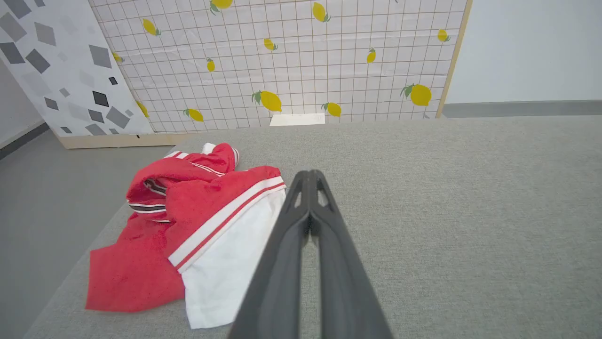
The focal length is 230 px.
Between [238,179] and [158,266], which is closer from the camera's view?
[158,266]

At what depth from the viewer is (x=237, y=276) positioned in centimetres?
19.2

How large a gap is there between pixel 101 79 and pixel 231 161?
0.981 metres

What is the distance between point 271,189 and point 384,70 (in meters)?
0.752

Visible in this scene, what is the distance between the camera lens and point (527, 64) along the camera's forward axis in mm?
955

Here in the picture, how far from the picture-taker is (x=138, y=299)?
0.619ft

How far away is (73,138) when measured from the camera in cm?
111.5

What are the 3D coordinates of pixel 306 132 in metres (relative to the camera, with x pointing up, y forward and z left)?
(0.052, 0.422, -0.012)

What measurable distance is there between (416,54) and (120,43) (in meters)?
1.069

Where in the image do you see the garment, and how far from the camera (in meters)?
(188, 226), 0.193 meters

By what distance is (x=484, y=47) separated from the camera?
929mm

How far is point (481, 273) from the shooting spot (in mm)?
194

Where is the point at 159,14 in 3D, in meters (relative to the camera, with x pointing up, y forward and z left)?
(0.493, 0.751, 0.476)

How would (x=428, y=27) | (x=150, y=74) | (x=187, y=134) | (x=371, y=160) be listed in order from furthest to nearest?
(x=187, y=134)
(x=150, y=74)
(x=428, y=27)
(x=371, y=160)

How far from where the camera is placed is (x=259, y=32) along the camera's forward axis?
775 mm

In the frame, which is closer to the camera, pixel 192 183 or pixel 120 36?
pixel 192 183

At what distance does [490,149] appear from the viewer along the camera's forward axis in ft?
1.078

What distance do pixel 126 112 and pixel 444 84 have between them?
1320 millimetres
